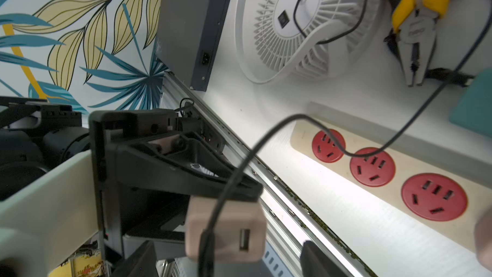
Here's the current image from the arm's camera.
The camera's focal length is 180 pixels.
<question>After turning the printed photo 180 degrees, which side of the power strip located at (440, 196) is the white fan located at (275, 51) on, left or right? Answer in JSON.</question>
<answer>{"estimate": "right"}</answer>
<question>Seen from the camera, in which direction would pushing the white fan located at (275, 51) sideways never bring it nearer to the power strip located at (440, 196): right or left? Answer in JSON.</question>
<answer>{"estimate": "left"}</answer>
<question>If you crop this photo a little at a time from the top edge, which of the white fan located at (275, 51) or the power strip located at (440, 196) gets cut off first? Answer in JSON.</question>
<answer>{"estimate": "the white fan"}</answer>
